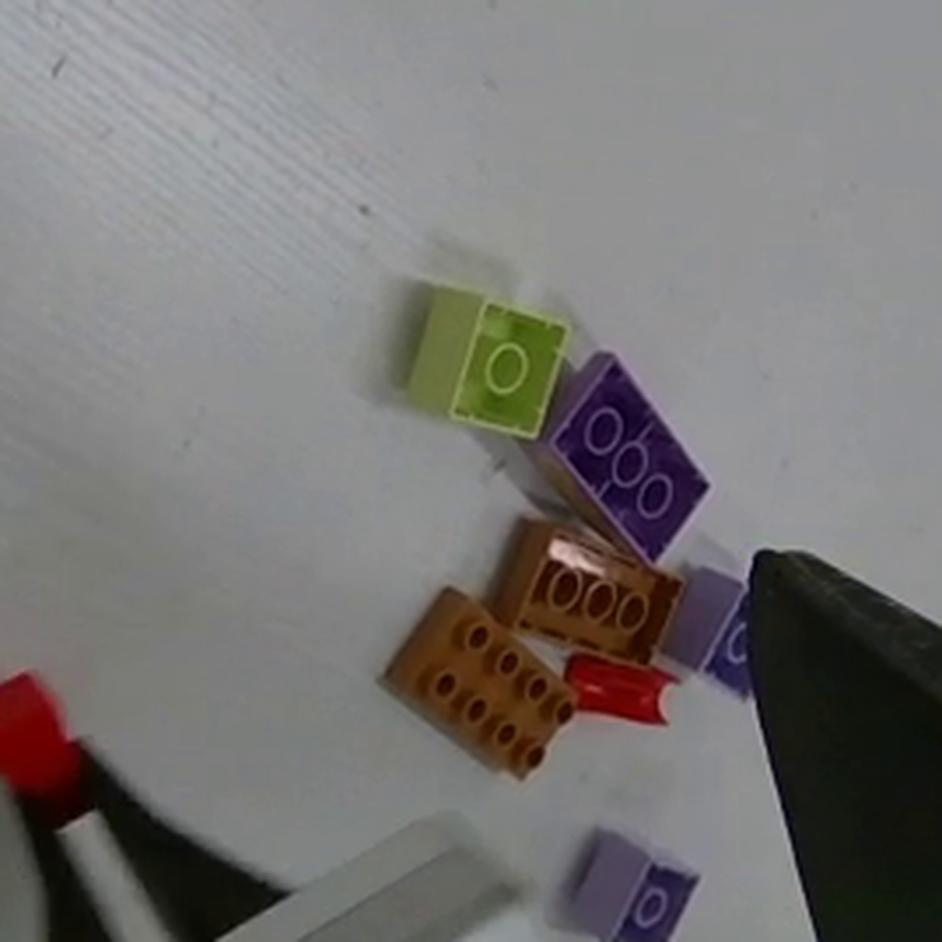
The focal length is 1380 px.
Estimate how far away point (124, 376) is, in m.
0.310
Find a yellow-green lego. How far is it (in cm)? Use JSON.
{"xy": [488, 362], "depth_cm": 34.4}
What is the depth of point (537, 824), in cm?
43.2
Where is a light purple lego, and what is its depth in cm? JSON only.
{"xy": [705, 639], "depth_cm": 42.7}
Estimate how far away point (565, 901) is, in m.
0.450
